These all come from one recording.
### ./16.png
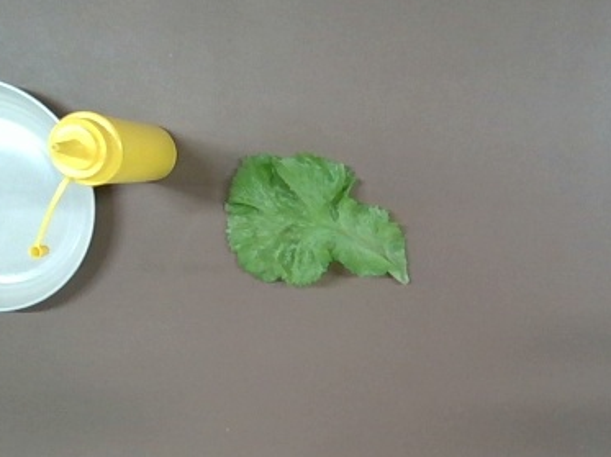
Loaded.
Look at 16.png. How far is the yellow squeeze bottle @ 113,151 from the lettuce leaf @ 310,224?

18.1 centimetres

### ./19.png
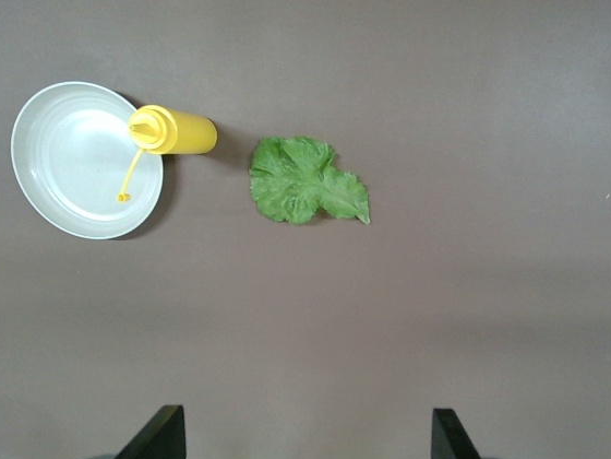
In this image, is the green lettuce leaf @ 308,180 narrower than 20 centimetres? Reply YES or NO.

YES

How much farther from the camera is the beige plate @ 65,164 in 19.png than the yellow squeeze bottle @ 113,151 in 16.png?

14.9 centimetres

